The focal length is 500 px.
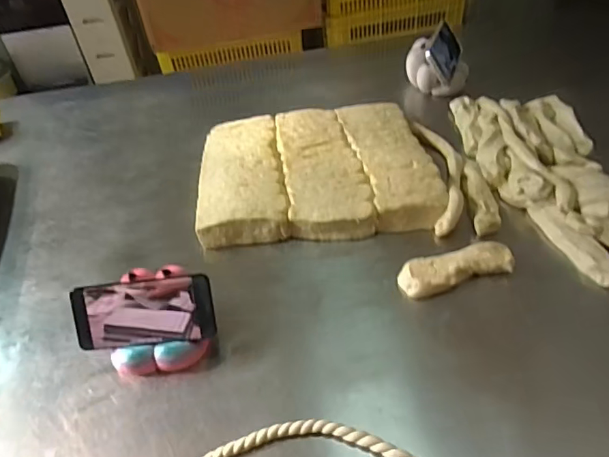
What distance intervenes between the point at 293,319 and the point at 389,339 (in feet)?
0.399

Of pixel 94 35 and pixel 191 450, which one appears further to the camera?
pixel 94 35

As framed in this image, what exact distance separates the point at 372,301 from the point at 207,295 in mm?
211

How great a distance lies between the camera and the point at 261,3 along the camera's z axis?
195.7cm

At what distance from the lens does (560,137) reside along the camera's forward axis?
0.809m

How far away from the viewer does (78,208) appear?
83.2cm

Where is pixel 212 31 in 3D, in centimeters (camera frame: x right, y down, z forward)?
(-36.6, -78.3, 198.7)

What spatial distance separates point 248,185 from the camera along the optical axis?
746mm

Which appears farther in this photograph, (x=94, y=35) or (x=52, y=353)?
(x=94, y=35)

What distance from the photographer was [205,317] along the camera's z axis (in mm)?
562

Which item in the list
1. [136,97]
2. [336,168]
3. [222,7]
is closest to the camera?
[336,168]

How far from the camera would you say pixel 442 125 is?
0.978 m

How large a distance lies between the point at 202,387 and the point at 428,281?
293mm

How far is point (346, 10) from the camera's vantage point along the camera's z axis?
2.035 m

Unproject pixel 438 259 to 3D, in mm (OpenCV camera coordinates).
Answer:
(172, 40, 638)

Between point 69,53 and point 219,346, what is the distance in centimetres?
232.3

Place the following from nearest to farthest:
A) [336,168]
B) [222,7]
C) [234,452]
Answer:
1. [234,452]
2. [336,168]
3. [222,7]

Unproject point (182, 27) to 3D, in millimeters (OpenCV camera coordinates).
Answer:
(-479, -788, 1960)

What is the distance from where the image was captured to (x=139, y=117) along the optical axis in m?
1.010

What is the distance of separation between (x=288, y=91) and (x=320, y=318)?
0.576m

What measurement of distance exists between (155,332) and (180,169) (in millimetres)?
371

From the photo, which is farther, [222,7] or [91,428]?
[222,7]

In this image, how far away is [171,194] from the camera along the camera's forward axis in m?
0.825
